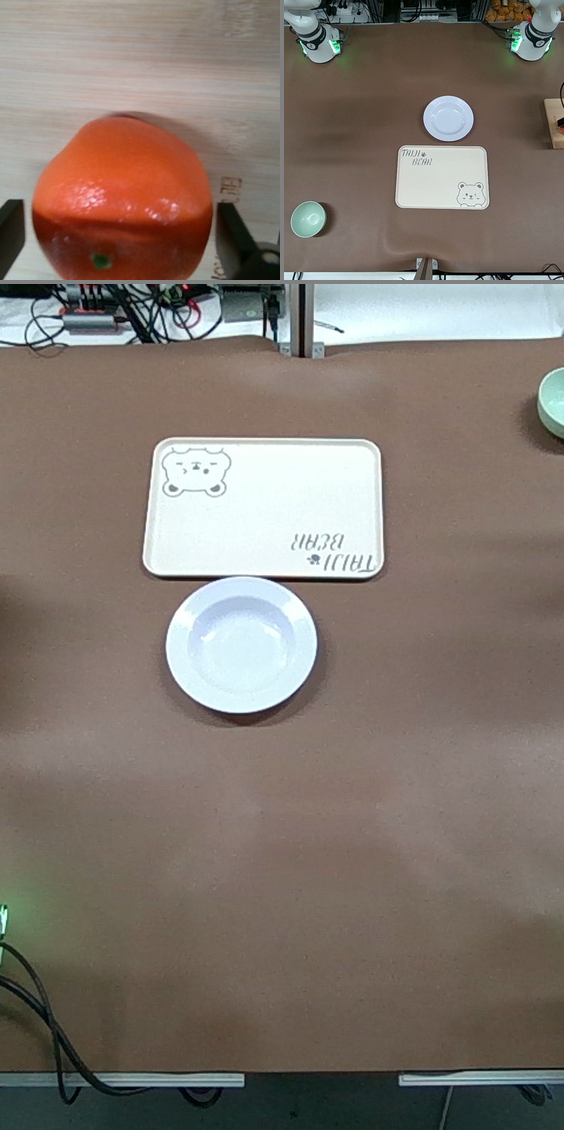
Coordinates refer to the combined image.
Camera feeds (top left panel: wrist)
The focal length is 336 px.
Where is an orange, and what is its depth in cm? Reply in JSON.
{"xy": [122, 209], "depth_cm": 11.7}
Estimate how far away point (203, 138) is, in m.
0.16
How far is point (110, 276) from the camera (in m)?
0.12
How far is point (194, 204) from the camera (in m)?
0.12
